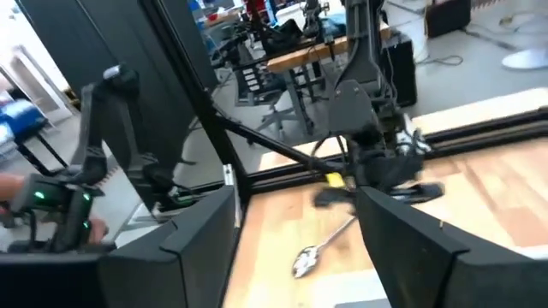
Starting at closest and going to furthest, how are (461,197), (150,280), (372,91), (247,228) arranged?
(150,280), (372,91), (461,197), (247,228)

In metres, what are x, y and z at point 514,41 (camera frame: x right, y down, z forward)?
(2.464, -1.146, 2.797)

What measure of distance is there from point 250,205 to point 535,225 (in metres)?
0.541

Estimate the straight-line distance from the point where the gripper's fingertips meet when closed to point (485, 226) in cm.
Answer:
48.0

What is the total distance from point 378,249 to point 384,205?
16 mm

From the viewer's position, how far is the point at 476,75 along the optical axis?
98.54 inches

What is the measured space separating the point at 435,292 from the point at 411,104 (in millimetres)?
2781

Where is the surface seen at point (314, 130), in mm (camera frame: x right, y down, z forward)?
(334, -186, 2183)

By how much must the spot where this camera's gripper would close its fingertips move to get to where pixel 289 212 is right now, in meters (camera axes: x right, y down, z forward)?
(0.030, 0.116, 0.528)

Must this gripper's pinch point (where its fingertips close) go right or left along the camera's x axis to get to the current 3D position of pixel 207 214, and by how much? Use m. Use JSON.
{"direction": "left", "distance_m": 0.028}

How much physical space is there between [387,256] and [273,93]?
2.706 m

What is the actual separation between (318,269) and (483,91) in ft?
8.240

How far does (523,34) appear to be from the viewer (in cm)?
285.2

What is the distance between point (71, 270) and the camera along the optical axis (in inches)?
1.32

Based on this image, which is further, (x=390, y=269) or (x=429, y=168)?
(x=429, y=168)

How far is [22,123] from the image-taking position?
3.068 m

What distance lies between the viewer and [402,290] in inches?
3.01

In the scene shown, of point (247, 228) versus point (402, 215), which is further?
point (247, 228)

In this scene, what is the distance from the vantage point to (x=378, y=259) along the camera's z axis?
8.9cm

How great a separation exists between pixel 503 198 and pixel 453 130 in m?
0.196

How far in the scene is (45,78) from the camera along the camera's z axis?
371.0 centimetres

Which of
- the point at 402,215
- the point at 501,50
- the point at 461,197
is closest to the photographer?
the point at 402,215

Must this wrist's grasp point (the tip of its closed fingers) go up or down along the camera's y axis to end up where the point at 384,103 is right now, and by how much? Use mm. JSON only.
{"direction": "up", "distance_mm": 92}

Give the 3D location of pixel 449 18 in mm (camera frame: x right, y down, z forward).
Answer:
(2204, -1690, 3417)

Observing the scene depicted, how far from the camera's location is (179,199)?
774mm

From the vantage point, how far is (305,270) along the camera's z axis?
0.494 m
